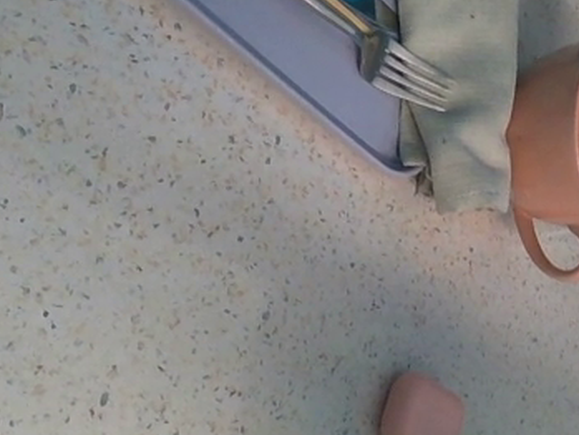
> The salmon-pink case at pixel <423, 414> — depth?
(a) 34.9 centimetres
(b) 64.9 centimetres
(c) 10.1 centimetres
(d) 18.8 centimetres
a
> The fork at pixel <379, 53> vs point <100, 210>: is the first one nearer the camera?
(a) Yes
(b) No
b
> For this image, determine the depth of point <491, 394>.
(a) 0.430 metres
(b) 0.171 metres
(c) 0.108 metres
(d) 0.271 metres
a
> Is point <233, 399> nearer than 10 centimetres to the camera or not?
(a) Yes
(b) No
b
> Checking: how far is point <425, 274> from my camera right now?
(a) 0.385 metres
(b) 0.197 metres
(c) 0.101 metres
a
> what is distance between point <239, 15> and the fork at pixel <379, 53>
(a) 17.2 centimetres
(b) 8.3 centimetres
b
